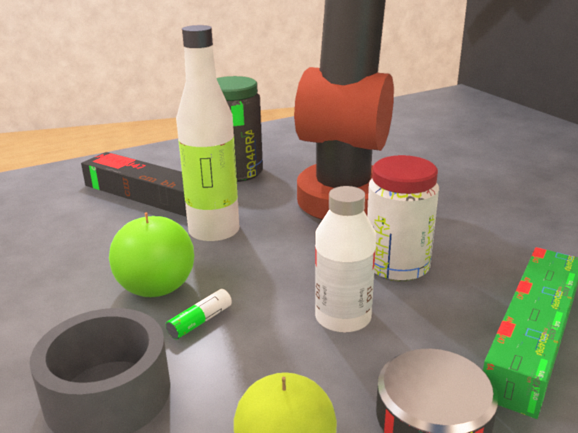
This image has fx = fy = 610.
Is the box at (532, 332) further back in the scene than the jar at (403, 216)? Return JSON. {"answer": false}
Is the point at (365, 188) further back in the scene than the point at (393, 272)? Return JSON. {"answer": true}
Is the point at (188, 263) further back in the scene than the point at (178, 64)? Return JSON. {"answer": false}
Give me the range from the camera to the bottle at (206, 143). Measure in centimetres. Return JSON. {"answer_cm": 63.9}
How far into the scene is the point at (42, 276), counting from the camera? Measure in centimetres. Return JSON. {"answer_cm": 63.6}
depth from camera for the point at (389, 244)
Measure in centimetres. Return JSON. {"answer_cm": 59.3}
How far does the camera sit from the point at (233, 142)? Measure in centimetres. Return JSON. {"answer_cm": 66.4}
